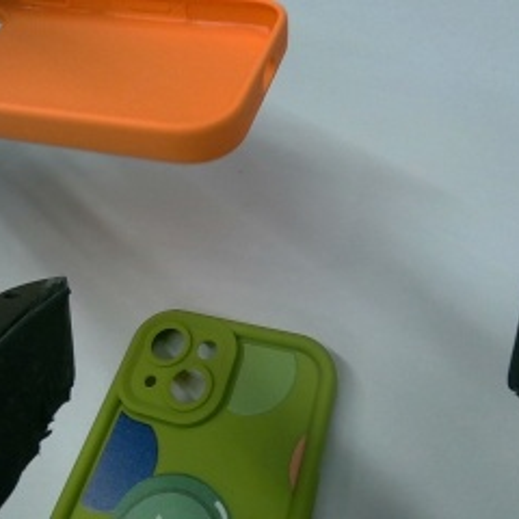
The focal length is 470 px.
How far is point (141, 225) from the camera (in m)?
0.22
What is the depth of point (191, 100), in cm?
13.4
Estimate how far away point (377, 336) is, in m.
0.17
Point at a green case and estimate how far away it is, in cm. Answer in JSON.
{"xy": [213, 444], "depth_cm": 14.8}
